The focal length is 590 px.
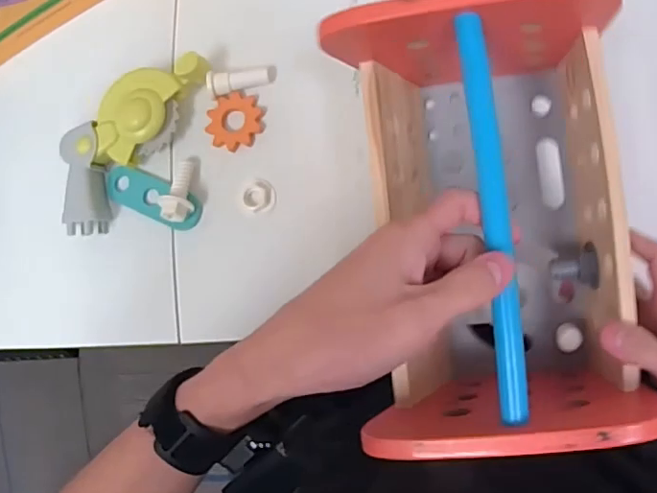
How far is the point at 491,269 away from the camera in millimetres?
276

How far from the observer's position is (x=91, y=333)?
0.536 metres

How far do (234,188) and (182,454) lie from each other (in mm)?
275

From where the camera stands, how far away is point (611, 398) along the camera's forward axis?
1.034 feet

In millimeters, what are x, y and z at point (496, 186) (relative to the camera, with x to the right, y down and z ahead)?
(87, -32, 298)

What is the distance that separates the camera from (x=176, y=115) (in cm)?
51.4

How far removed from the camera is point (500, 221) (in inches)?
11.74

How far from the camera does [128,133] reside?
0.505 meters

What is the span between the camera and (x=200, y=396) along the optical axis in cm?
28.6

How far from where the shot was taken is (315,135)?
0.510 m

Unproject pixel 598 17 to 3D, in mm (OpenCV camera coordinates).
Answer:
(156, -138, 304)

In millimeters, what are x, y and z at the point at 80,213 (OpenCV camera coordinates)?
(-231, -31, 512)

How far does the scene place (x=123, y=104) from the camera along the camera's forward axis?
0.504 m
